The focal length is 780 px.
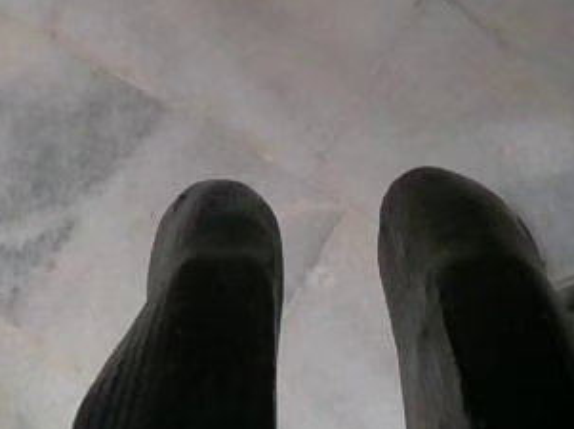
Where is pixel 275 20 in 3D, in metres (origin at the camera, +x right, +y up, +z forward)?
(-0.010, 0.161, 0.638)

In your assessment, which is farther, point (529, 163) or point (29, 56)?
point (29, 56)

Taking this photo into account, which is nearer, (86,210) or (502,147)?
(502,147)

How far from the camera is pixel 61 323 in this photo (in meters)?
0.695

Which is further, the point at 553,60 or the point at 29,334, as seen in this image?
the point at 29,334

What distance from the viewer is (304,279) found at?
2.133ft

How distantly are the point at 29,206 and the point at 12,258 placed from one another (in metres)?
0.050

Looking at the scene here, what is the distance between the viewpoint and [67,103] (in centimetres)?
67.7

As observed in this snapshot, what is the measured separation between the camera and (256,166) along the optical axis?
649mm

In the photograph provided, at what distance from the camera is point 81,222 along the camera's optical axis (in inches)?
26.92

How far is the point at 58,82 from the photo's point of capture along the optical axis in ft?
2.222

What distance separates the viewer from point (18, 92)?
0.686 m

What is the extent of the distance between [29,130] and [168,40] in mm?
150

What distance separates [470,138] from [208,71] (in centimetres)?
22.1

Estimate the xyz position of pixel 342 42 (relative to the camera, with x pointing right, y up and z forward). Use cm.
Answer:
(4.4, 14.0, 62.9)

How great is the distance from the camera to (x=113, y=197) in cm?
67.6

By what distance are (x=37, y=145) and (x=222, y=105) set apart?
17.3 cm

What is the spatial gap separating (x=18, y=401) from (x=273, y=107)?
35.2cm

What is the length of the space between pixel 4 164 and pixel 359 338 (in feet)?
1.139

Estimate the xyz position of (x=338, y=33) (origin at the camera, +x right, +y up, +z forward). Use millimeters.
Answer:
(41, 148, 629)

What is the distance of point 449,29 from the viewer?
614 millimetres
